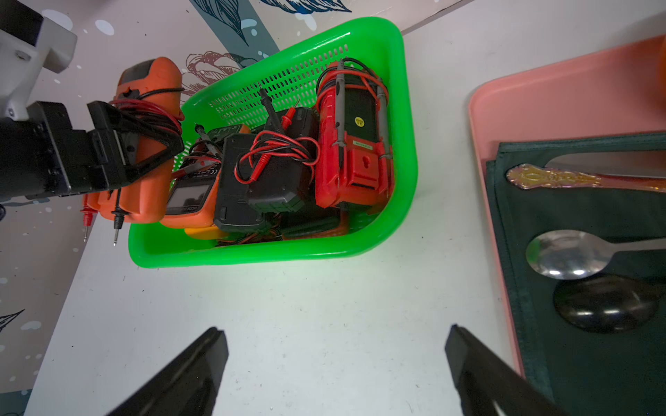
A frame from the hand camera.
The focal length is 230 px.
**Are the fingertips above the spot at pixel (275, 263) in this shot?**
No.

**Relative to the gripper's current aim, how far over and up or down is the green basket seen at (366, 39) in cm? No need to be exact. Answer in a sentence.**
It needs 4 cm right and 13 cm up.

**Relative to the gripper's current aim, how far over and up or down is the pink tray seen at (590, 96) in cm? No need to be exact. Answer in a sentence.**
It needs 26 cm right and 8 cm up.

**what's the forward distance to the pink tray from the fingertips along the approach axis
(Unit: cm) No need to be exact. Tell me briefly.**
20 cm forward.

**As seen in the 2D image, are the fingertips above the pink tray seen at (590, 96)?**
No.

